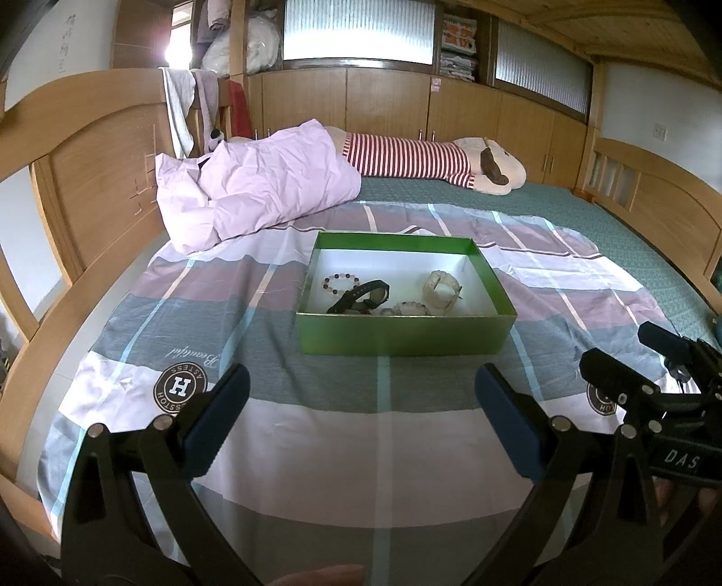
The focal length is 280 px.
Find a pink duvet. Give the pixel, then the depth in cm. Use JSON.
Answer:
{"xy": [253, 189], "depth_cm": 58.3}

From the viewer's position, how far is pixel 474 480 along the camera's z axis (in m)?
0.212

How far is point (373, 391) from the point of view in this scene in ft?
0.997

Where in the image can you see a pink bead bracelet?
[341,281]

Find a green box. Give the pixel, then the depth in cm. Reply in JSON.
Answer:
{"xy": [401, 336], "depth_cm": 32.3}

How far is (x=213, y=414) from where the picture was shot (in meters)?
0.074

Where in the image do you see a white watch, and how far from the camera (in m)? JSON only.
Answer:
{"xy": [440, 286], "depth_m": 0.441}

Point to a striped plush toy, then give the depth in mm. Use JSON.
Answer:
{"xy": [432, 157], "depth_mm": 984}

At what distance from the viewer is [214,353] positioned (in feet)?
1.084

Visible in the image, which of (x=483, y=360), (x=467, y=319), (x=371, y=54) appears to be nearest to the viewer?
(x=467, y=319)

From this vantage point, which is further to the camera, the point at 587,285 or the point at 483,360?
the point at 587,285

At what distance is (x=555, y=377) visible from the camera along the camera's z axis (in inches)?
12.09

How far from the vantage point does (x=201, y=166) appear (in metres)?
0.611

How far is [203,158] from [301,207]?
13.55 inches

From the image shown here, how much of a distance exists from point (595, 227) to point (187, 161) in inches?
57.35

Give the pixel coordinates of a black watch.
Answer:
(361, 297)

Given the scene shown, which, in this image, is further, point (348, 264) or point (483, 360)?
point (348, 264)

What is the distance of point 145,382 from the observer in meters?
0.272

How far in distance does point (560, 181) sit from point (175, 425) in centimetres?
186.1

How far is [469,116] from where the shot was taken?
3.546 ft

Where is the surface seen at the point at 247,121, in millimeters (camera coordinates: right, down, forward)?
(-503, -733, 998)

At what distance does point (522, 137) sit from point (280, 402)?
1559 millimetres

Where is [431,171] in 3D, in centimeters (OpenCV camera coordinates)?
(27.3, -44.7, 99.8)
